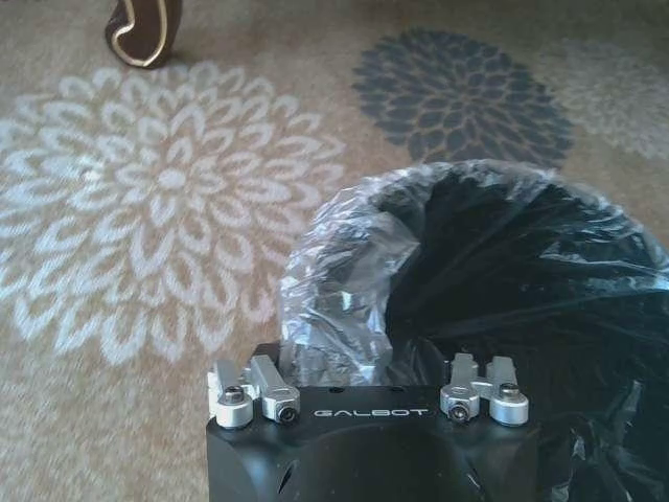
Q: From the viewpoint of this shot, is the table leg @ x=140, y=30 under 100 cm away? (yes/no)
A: yes
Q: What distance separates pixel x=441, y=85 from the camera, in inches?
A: 27.0 in
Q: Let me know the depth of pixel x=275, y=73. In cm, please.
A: 62.2 cm
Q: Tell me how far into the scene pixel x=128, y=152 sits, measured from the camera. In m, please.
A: 0.501 m
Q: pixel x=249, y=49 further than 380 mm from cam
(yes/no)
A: yes
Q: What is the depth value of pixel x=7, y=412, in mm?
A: 346 mm
